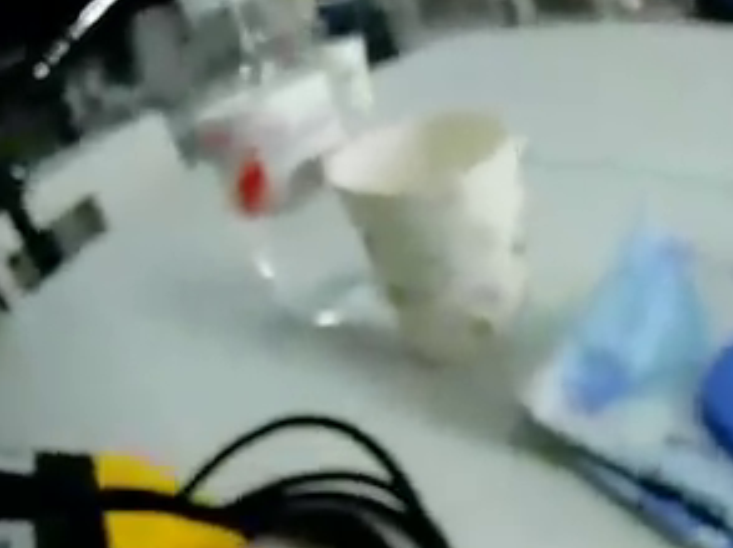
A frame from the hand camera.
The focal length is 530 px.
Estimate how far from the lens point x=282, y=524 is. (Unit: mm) 156 millimetres
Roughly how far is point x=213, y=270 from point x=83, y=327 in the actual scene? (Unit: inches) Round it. 5 inches
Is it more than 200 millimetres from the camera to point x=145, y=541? no
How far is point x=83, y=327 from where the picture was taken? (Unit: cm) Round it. 37 centimetres
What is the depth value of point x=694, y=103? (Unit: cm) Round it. 37 centimetres
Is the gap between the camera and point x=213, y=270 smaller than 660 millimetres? yes
